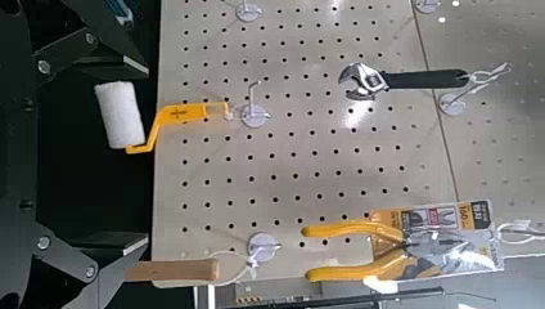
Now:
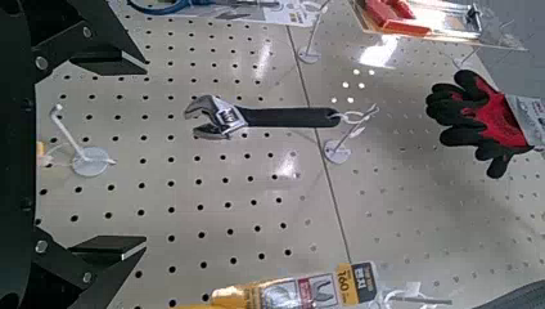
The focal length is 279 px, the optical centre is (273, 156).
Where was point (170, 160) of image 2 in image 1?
[309, 113]
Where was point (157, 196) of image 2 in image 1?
[303, 142]
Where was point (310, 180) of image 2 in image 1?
[425, 131]
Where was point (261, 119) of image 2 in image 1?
[400, 82]
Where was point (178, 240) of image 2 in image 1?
[321, 175]
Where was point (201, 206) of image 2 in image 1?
[336, 151]
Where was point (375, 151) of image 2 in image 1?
[491, 103]
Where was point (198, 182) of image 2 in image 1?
[333, 131]
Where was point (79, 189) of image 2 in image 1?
[249, 137]
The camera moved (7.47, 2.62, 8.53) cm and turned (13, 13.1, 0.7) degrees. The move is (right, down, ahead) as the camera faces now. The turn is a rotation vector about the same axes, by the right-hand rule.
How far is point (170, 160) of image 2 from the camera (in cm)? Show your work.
Match in image 1: (309, 113)
Lens distortion: small
Corrected for the turn = (309, 113) rotated by (-13, -13.1, -0.7) degrees = (244, 177)
Shift in x = 244 - 170 = 74 px
Pixels from centre = 244 - 273 = -29 px
Depth = (focal length * move right - pixels from centre * move ahead) / shift = (279 * 7.47 - (-29) * 8.53) / 74 = (2084.13 - (-247.37)) / 74 = 2331.5 / 74 = 31.5 cm
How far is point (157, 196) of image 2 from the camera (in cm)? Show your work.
Match in image 1: (303, 142)
Lens distortion: small
Corrected for the turn = (303, 142) rotated by (-13, -13.1, -0.7) degrees = (239, 206)
Shift in x = 239 - 157 = 82 px
Pixels from centre = 239 - 273 = -34 px
Depth = (focal length * move right - pixels from centre * move ahead) / shift = (279 * 7.47 - (-34) * 8.53) / 82 = (2084.13 - (-290.02)) / 82 = 2374.15 / 82 = 29.0 cm
